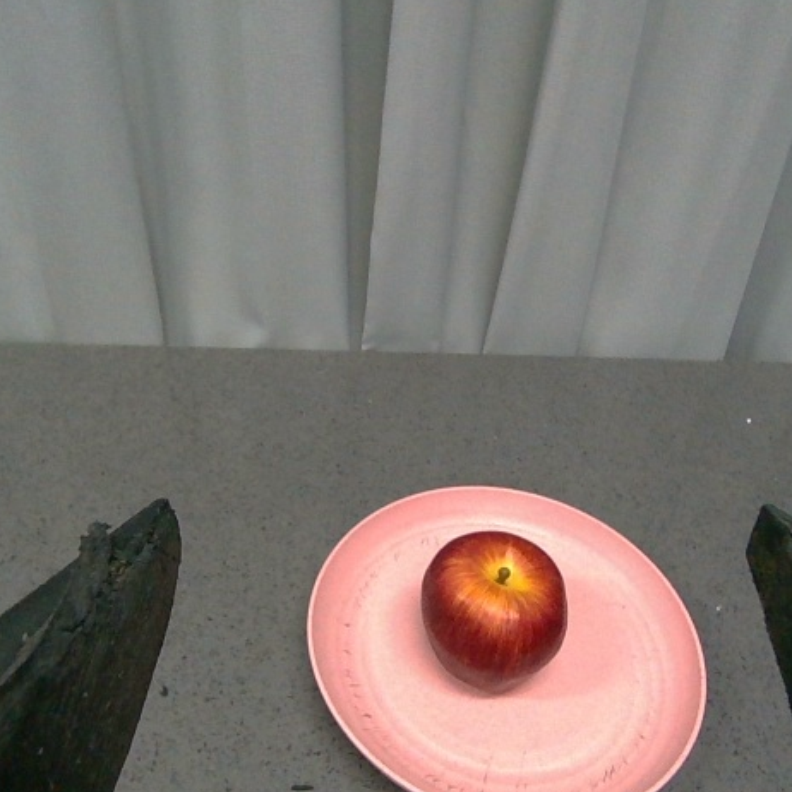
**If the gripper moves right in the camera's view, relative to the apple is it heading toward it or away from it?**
Toward it

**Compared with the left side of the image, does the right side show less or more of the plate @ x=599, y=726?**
More

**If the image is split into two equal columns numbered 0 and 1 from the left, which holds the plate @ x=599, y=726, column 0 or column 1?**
Column 1

